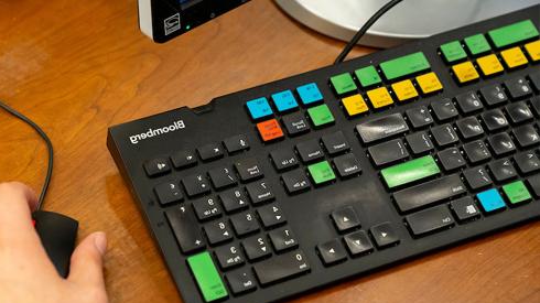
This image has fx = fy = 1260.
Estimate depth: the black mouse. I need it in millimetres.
884mm

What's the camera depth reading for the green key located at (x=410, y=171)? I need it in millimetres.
929mm

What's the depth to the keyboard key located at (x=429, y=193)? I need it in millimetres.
920mm

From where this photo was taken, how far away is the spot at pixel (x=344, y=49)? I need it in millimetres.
1025mm

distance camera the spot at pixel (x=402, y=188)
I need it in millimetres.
924mm

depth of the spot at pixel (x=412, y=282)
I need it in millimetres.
904mm

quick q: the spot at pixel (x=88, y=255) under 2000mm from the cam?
yes

